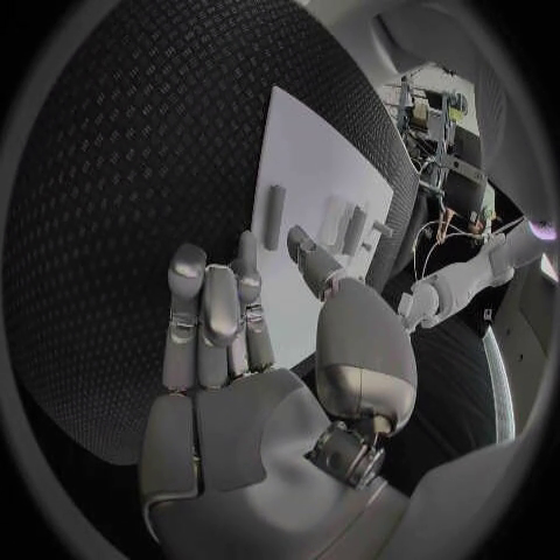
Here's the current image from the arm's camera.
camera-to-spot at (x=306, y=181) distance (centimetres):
16.3
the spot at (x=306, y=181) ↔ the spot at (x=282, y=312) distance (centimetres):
15.0
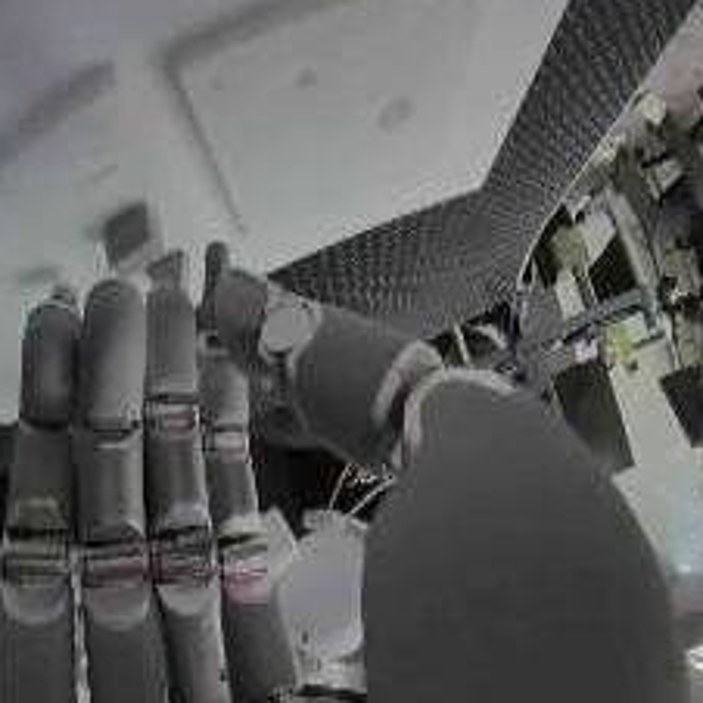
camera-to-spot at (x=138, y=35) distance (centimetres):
10.3
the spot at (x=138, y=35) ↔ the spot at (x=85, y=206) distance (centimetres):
6.7
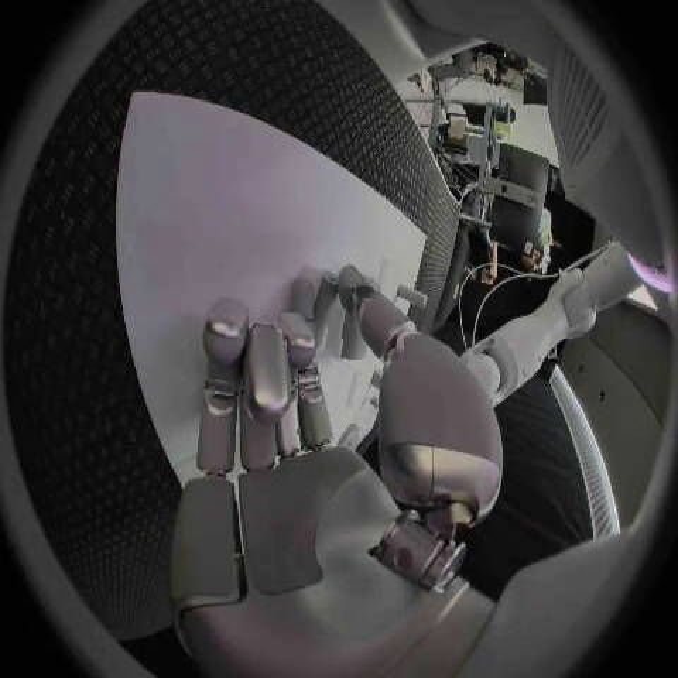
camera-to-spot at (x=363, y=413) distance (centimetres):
35.1
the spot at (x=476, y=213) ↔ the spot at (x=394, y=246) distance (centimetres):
116.6
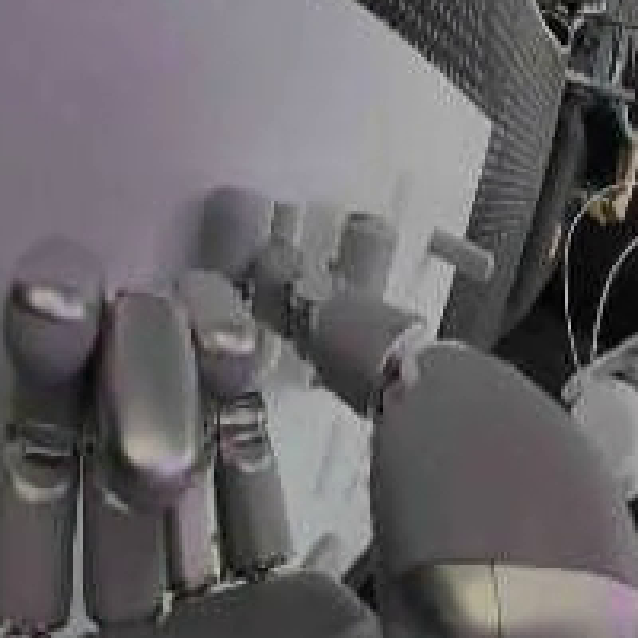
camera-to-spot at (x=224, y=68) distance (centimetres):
12.0
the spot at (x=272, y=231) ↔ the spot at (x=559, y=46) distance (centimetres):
56.8
